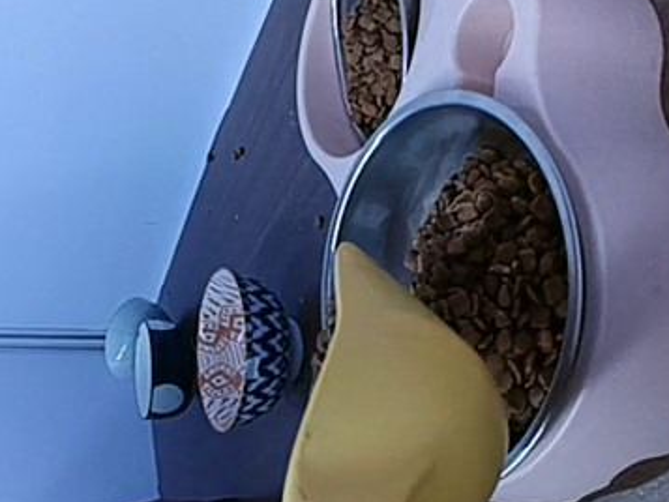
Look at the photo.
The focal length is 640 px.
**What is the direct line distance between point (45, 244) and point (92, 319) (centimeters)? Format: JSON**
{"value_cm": 21.4}

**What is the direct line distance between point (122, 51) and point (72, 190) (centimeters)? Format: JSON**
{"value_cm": 22.3}

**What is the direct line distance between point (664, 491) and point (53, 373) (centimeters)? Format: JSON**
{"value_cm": 99.6}

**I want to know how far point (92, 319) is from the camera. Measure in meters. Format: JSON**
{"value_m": 1.003}

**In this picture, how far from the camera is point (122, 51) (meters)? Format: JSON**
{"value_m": 0.613}

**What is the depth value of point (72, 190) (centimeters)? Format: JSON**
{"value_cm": 75.7}

